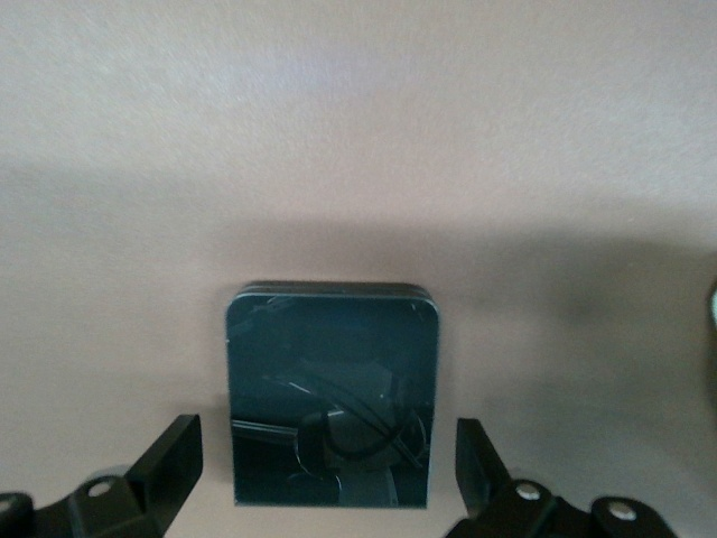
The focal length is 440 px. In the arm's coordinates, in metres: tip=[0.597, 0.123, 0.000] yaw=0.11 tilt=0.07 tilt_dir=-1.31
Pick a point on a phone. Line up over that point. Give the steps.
Phone: pixel (331, 393)
Going straight down, the gripper lands at: (332, 428)
Offset right in the picture ~ 0.001 m
Offset up in the picture ~ 0.019 m
Picture right, in the arm's axes = (cos(yaw), sin(yaw)) = (cos(0.11), sin(0.11)) = (0.994, 0.110)
Picture up, in the arm's axes = (-sin(yaw), cos(yaw)) = (-0.110, 0.994)
Move = offset right * picture right + offset up * picture up = 0.001 * (0.994, 0.110) + 0.019 * (-0.110, 0.994) = (-0.001, 0.019) m
Target = tip + move = (0.597, 0.123) + (-0.001, 0.019) = (0.596, 0.142) m
Distance to move = sqrt((-0.001)**2 + 0.019**2) = 0.019 m
Lined up already (within 0.02 m)? 0.019 < 0.02, so yes
